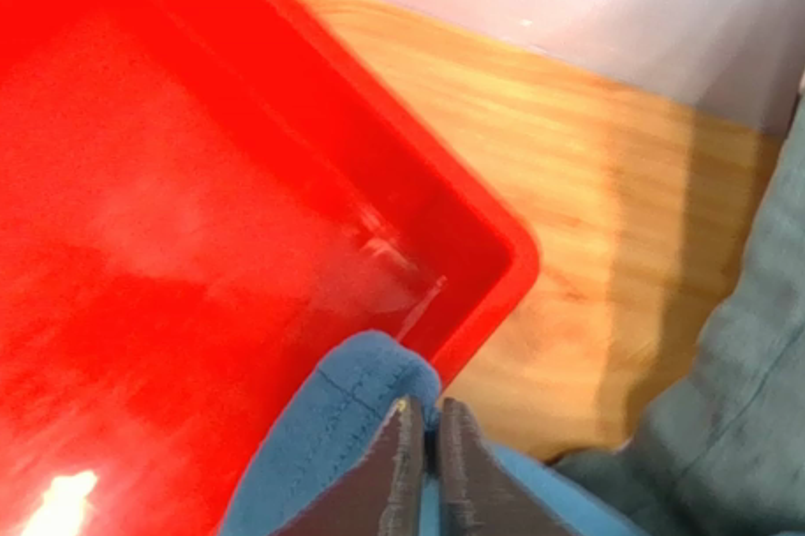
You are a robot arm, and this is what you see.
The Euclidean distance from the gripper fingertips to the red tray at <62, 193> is 28.3 centimetres.
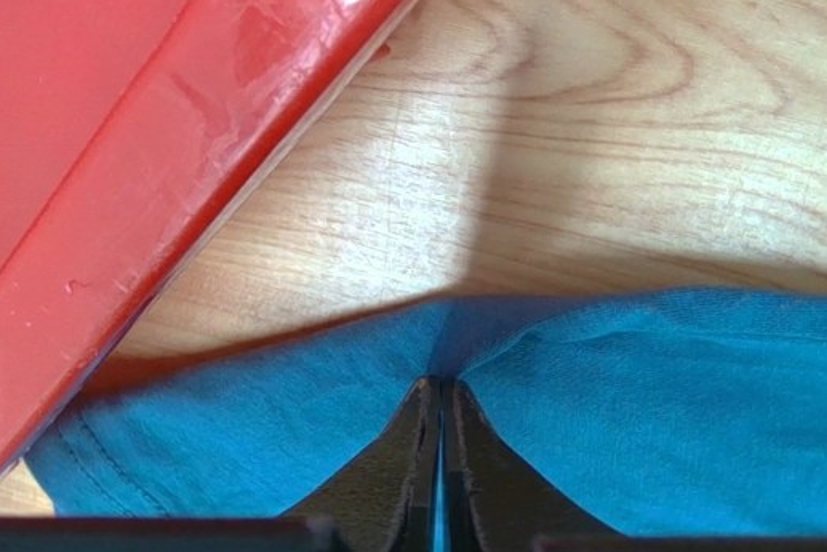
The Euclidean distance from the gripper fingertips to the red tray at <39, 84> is 10.8 centimetres.
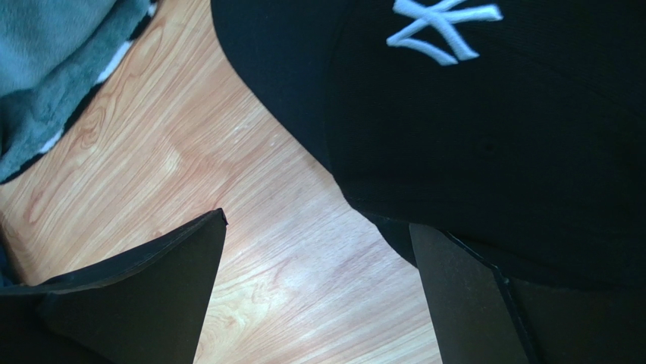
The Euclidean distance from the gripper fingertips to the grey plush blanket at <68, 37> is 20.2 centimetres.
